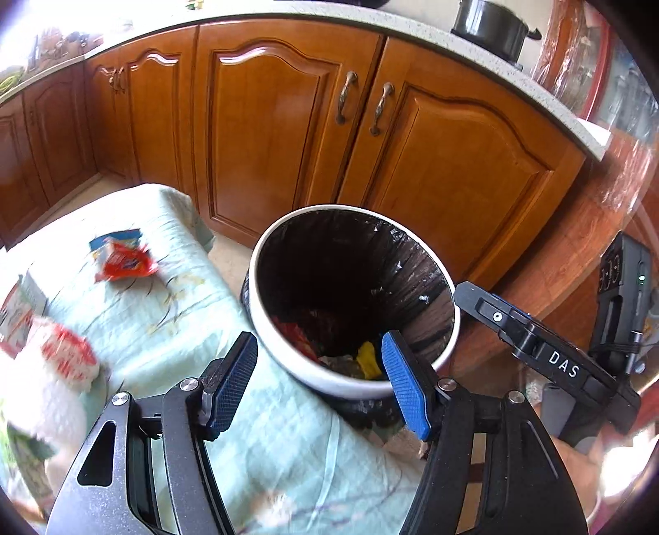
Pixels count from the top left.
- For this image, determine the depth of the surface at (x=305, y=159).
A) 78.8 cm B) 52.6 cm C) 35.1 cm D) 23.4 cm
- B) 52.6 cm
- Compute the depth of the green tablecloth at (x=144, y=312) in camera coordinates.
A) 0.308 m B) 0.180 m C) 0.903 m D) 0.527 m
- B) 0.180 m
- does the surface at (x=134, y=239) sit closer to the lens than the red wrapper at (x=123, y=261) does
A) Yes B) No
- B) No
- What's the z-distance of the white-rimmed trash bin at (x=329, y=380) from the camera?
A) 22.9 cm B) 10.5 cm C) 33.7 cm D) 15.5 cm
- D) 15.5 cm
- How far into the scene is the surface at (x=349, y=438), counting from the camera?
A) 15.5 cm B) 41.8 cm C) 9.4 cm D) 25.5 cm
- A) 15.5 cm
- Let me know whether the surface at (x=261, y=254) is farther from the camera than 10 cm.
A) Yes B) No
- A) Yes
